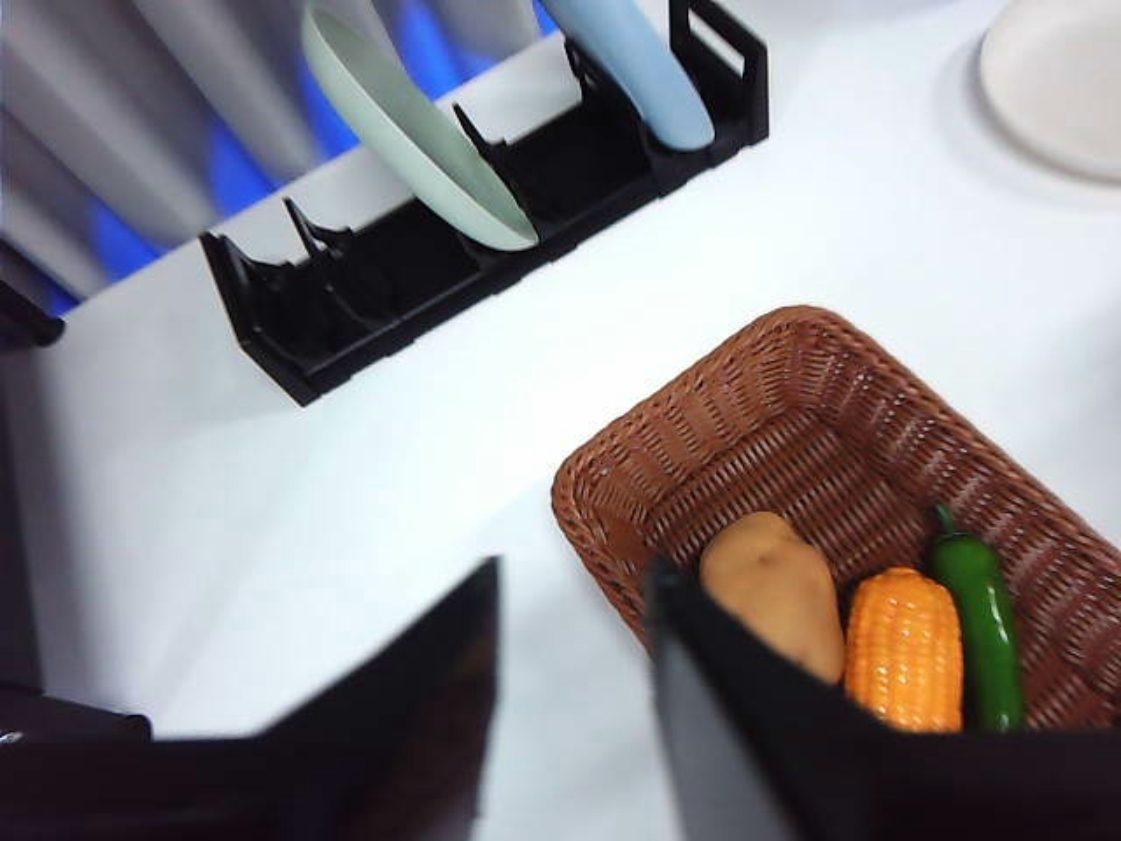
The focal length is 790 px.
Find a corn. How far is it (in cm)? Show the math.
Location: (904, 631)
Opposite edges: (846, 649), (960, 649)
Size in the image = 960 − 846 = 114 px
Physical size ≈ 5.0 cm
Distance = focal length × physical size ÷ size in the image = 790 × 5.0 ÷ 114 = 34.6 cm
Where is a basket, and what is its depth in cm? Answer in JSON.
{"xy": [796, 421], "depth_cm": 48.7}
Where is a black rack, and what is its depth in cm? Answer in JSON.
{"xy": [372, 288], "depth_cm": 59.4}
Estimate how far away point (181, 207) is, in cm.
67.5
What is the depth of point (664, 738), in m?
0.109
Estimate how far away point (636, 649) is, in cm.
45.0
